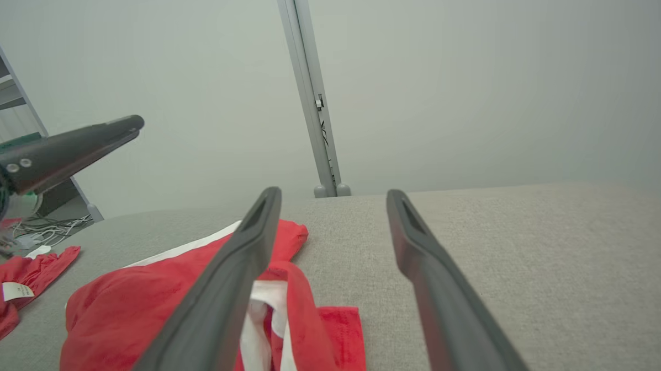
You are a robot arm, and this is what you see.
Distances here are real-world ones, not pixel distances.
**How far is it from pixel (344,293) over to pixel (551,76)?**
Around 64 cm, point to point.

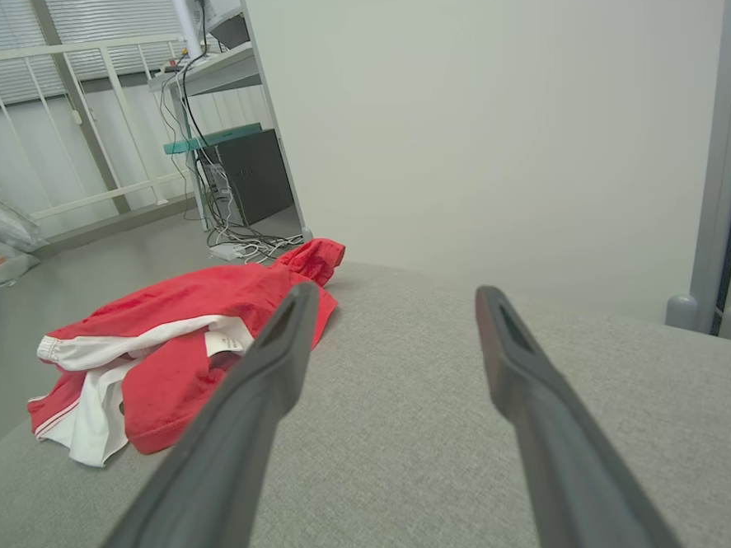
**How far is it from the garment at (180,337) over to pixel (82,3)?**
Around 300 cm, point to point.

